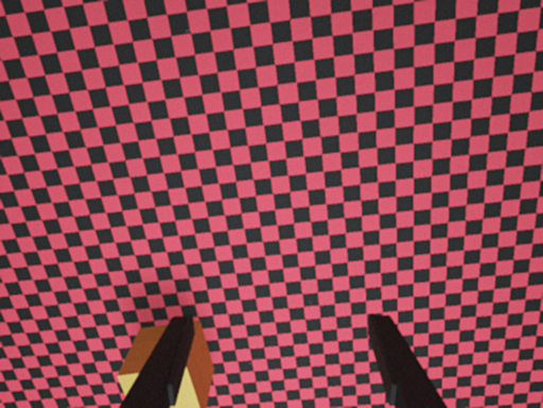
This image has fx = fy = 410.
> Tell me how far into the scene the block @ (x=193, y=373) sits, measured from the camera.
Estimated at 29.9 cm.
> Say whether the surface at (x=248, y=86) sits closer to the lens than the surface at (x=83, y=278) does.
Yep
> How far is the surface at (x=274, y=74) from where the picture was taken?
The depth is 26.1 cm.
